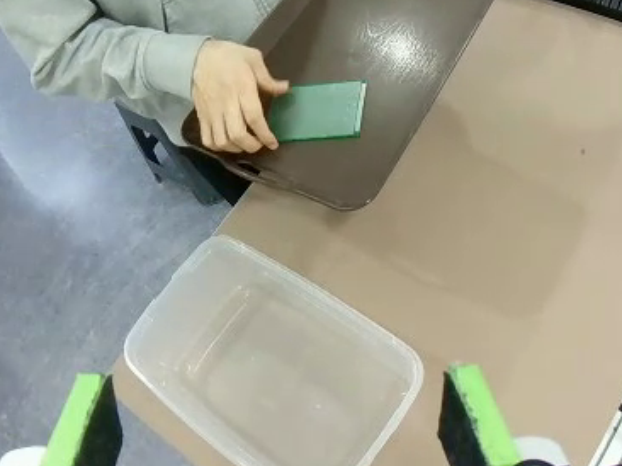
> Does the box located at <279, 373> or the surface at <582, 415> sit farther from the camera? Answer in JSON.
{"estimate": "box located at <279, 373>"}
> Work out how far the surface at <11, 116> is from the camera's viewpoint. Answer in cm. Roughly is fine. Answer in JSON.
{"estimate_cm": 256}
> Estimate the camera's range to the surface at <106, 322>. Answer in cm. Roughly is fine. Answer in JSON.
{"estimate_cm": 192}
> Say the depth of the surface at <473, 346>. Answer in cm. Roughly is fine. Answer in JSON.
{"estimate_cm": 72}
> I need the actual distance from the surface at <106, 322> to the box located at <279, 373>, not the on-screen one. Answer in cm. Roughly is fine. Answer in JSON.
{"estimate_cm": 131}
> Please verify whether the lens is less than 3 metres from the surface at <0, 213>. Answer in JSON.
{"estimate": true}
